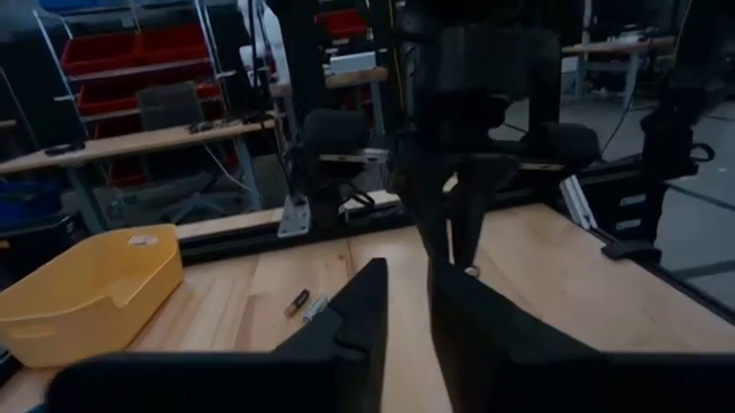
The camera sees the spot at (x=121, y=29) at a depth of 3.283 m.
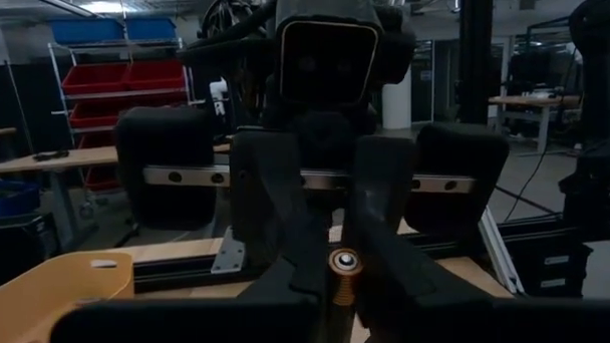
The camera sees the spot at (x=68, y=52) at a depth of 3.402 m.
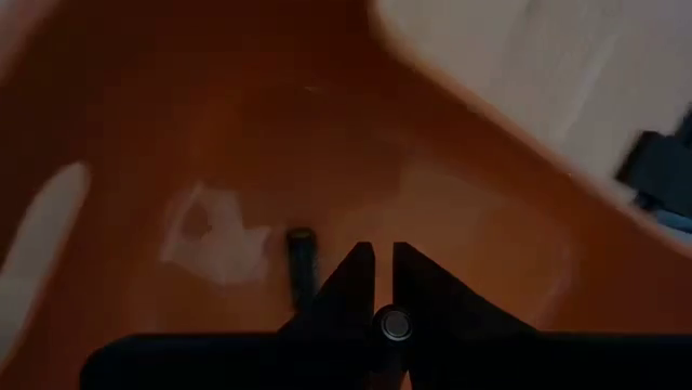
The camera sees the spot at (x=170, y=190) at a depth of 0.114 m.
